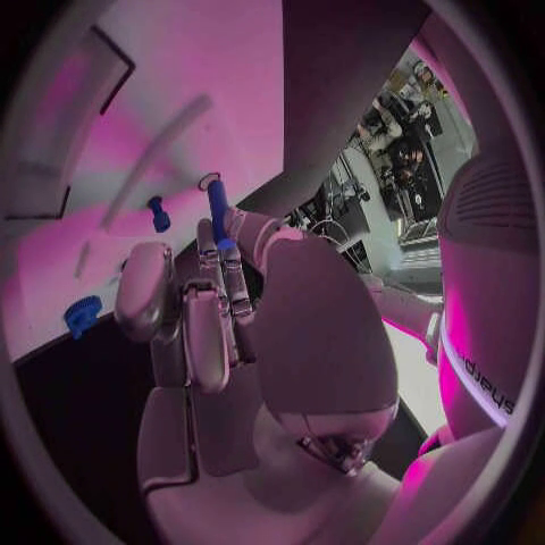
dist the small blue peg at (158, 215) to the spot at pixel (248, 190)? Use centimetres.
13.2 centimeters
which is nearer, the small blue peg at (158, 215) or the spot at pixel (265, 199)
the small blue peg at (158, 215)
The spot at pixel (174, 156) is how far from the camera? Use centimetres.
7.4 centimeters
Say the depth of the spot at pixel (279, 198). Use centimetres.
33.2 centimeters
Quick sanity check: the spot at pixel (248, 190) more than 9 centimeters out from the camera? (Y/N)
Y
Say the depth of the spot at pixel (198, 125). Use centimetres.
6.7 centimeters
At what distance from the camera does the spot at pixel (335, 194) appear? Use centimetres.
130.1 centimeters
